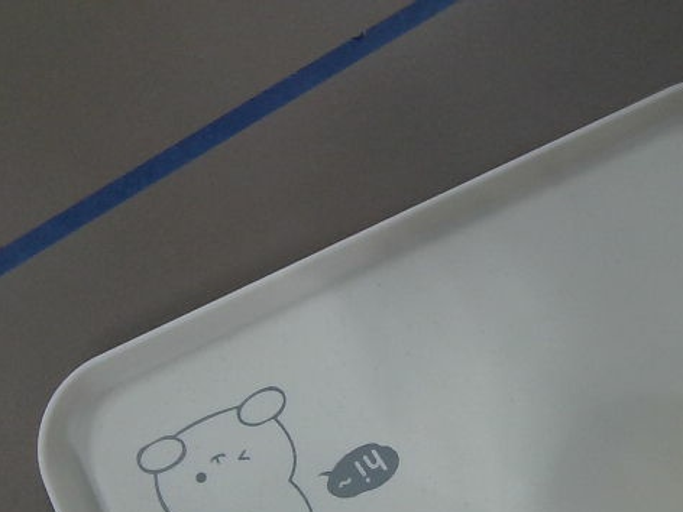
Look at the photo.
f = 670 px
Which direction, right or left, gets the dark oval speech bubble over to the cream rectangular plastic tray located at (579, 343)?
Right
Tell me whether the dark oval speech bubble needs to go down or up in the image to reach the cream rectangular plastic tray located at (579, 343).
Up
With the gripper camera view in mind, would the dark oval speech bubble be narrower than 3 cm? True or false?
True
